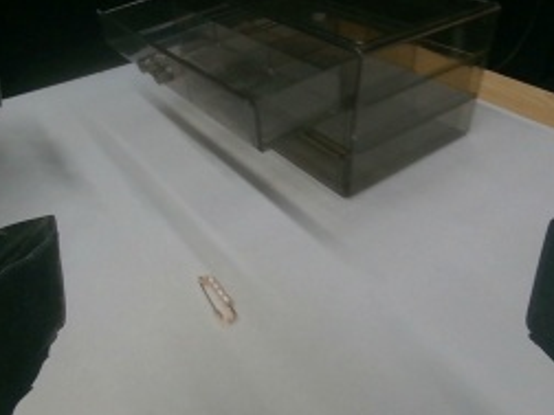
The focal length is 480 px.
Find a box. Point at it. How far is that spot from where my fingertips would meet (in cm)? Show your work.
Where the fingertips would meet: pixel (283, 236), depth ~ 11.2 cm
Box: pixel (326, 55), depth ~ 28.7 cm
Ahead = object depth - fingertip depth = 28.7 - 11.2 = 17.5 cm
Right of the fingertips ~ 4.0 cm
Down from the fingertips ~ -9.8 cm
Total distance = sqrt(ahead**2 + right**2 + down**2) = sqrt(17.5**2 + 4.0**2 + (-9.8)**2) = 20.5 cm
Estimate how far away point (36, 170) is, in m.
0.39
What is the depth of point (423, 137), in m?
0.35
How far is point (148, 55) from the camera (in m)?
0.34
